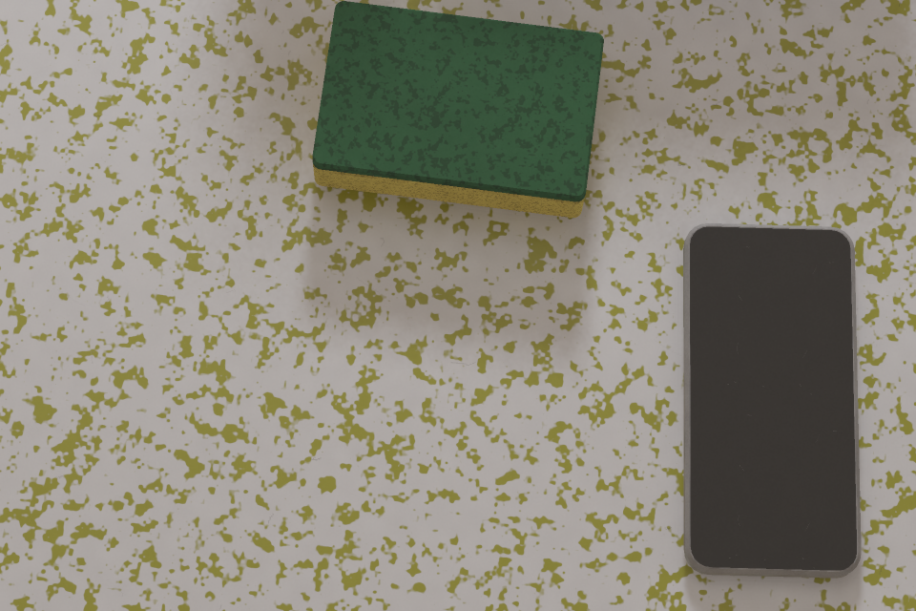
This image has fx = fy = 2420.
- Straight-line distance, pixel (2, 284) to the sponge located at (458, 109) (cm)?
- That's roughly 20.3 cm.
- Pixel (692, 343) to the phone located at (770, 401), how far (cm)?
- Around 4.0 cm, point to point.
- What distance separates the phone located at (770, 401) from the camera (cm)?
- Roughly 99.0 cm from the viewpoint.
- Give the 3D distance separating pixel (464, 44) and pixel (206, 249). [cm]
- ~13.7 cm
- In this picture, how far from the camera is the sponge located at (458, 109) (cm)?
- Estimated at 100.0 cm.
- What is the distance between the camera and pixel (75, 471) (cm)?
- Somewhere near 98.5 cm.
- what depth is pixel (464, 44) at
[cm]
- 100.7 cm from the camera.
